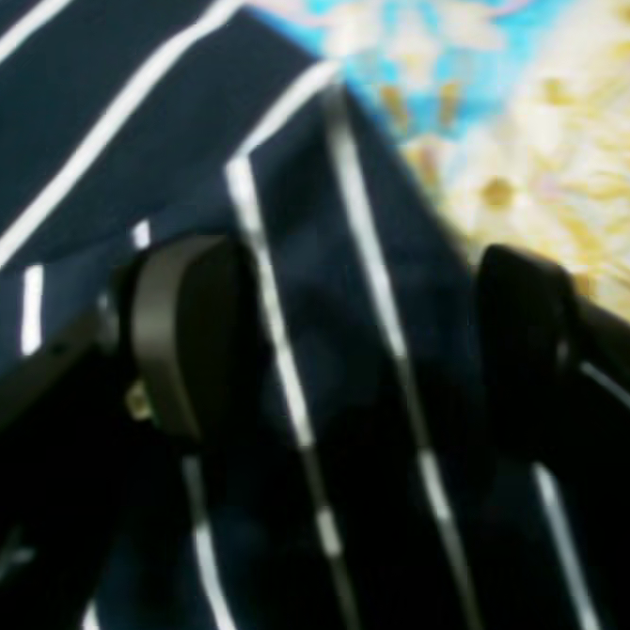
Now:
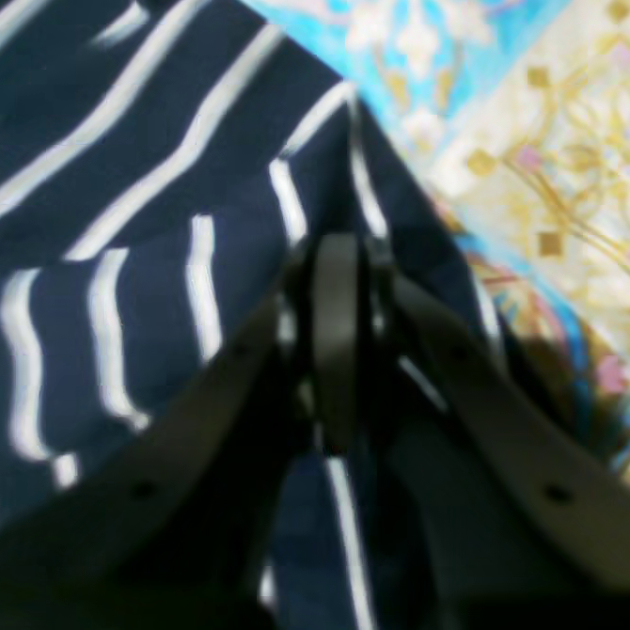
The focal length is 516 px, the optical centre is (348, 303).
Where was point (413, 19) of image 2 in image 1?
[406, 23]
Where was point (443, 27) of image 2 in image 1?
[442, 33]
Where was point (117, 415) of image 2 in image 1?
hidden
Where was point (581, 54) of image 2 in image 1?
[599, 64]
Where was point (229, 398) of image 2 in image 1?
on the gripper
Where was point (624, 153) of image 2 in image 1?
out of view
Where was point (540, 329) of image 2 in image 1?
hidden
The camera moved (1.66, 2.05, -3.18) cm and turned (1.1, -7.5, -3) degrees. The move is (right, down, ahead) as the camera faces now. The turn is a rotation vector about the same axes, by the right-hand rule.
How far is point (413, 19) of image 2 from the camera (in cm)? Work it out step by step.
Match in image 1: (406, 23)
Lens distortion: small
Corrected for the turn = (406, 23) rotated by (-1.1, 7.5, 3) degrees = (490, 34)
Shift in x = 490 - 413 = 77 px
Pixels from centre = 490 - 348 = 142 px
Depth = (focal length · move right - pixels from centre · move ahead) / shift = (516 · 1.66 - 142 · (-3.18)) / 77 = (856.56 - (-451.56)) / 77 = 1308.12 / 77 = 17.0 cm
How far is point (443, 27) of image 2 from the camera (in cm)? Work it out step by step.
Match in image 1: (442, 33)
Lens distortion: small
Corrected for the turn = (442, 33) rotated by (-1.1, 7.5, 3) degrees = (527, 44)
Shift in x = 527 - 443 = 84 px
Pixels from centre = 527 - 348 = 179 px
Depth = (focal length · move right - pixels from centre · move ahead) / shift = (516 · 1.66 - 179 · (-3.18)) / 84 = (856.56 - (-569.22)) / 84 = 1425.78 / 84 = 17.0 cm
